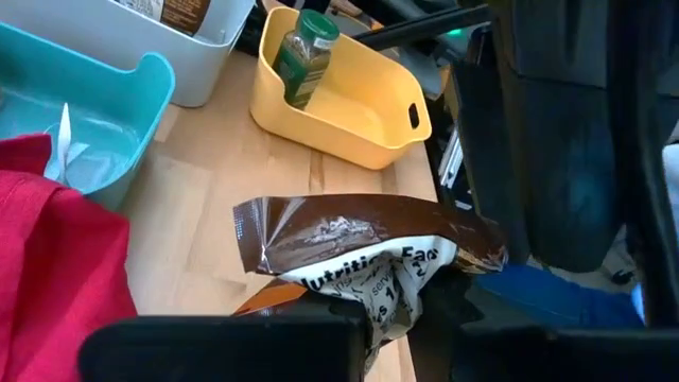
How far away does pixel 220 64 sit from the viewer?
0.312 meters

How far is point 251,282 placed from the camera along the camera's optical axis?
0.898ft

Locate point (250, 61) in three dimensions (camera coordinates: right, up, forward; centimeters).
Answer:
(-11.7, 17.0, 43.5)

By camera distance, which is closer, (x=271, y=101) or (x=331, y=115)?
(x=271, y=101)

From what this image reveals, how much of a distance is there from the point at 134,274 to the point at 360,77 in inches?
13.67

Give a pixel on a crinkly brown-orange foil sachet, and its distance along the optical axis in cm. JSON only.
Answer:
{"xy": [350, 255], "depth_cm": 7.2}

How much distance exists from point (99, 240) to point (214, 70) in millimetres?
186

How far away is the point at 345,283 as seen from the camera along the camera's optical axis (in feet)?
0.235

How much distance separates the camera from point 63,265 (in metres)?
0.184

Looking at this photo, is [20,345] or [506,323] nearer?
[506,323]

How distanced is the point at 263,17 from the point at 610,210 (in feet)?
1.511

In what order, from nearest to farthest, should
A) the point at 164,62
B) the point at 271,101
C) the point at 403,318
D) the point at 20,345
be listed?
the point at 403,318 < the point at 20,345 < the point at 164,62 < the point at 271,101

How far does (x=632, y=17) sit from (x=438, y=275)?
0.201 feet

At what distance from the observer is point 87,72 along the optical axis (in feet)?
0.864

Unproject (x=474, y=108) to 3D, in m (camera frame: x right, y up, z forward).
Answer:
(0.048, 0.031, 0.125)

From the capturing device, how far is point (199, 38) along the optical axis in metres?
0.403

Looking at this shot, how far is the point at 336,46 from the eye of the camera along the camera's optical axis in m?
0.424

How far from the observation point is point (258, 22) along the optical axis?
17.15 inches
